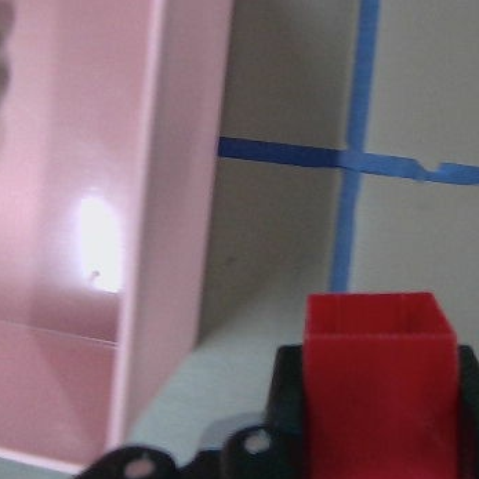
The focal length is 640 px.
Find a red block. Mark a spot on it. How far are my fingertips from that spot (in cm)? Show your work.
Where the fingertips would meet: pixel (374, 384), depth ≈ 16.0 cm
Red block: pixel (381, 366), depth ≈ 13.0 cm
Forward = object depth - fingertip depth = 13.0 - 16.0 = -3.0 cm
Right of the fingertips ≈ -0.1 cm
Down from the fingertips ≈ -1.5 cm
Distance = sqrt(forward^2 + right^2 + down^2) = sqrt((-3.0)^2 + (-0.1)^2 + (-1.5)^2) = 3.4 cm
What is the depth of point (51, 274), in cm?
33.5
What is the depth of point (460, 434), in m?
0.135
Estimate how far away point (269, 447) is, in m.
0.110
